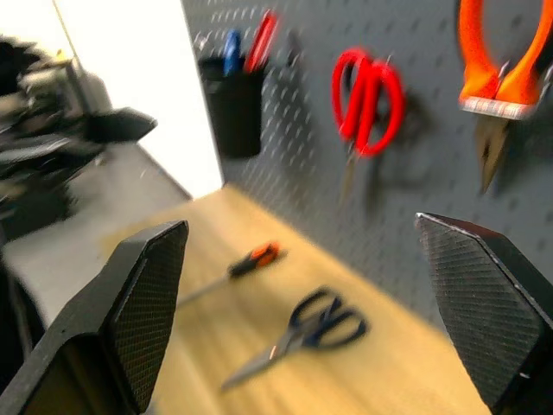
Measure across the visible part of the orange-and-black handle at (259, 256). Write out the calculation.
Physical size ≈ 8.8 cm
Opposite edges: (228, 273), (279, 247)
Size in pixels = √((279 - 228)² + (273 - 247)²) = 57 px
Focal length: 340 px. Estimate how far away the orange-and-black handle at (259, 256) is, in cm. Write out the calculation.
Distance = focal length · physical size / size in pixels = 340 · 8.8 / 57 = 52.5 cm
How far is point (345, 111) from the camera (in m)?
0.326
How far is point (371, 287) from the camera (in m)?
0.442
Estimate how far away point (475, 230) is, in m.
0.079
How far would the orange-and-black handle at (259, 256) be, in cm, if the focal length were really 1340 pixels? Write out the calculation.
Distance = focal length · physical size / size in pixels = 1340 · 8.8 / 57 = 206.9 cm
